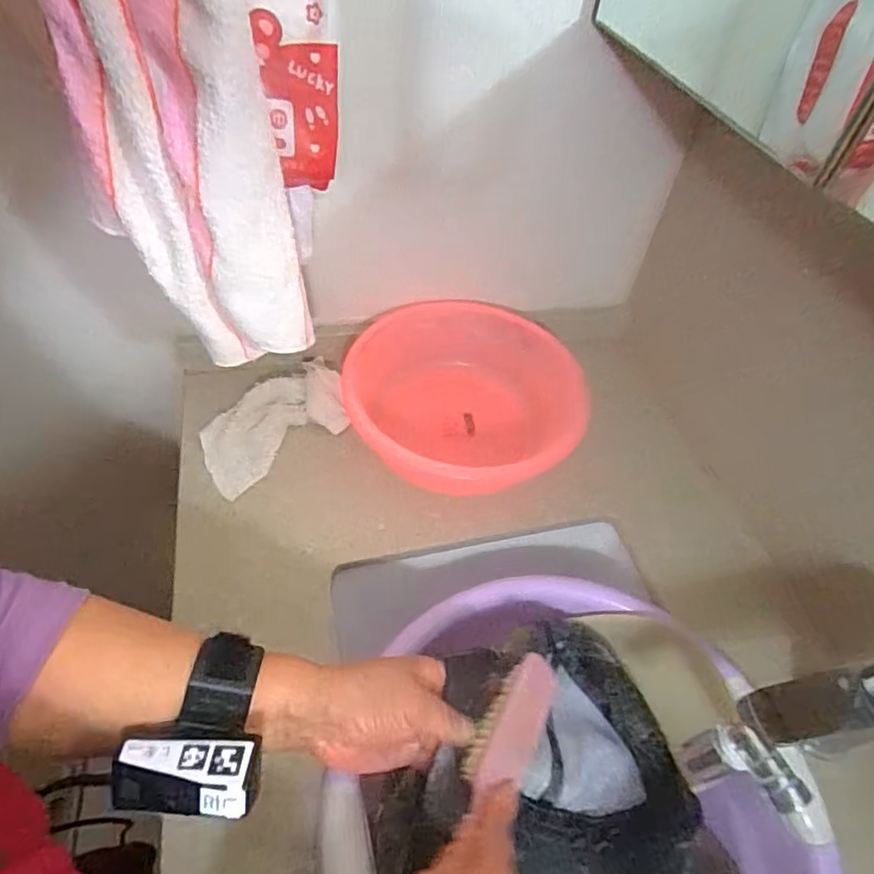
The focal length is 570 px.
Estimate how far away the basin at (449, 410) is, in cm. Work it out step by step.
Opposite edges: (340, 397), (589, 397)
True size ~ 26.5 cm
Size in the image = 589 - 340 = 249 px
Distance from the camera = focal length * true size / size in the image = 570 * 26.5 / 249 = 60.7 cm
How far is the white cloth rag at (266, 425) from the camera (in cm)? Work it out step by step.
Opposite edges: (205, 467), (339, 382)
True size ~ 16.7 cm
Size in the image = sqrt((339 - 205)**2 + (467 - 382)**2) = 159 px
Distance from the camera = focal length * true size / size in the image = 570 * 16.7 / 159 = 59.9 cm
